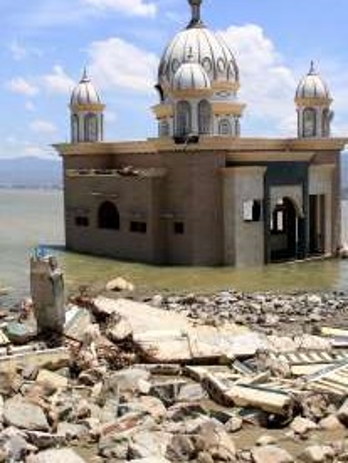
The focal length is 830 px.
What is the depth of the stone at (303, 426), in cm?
1160.2
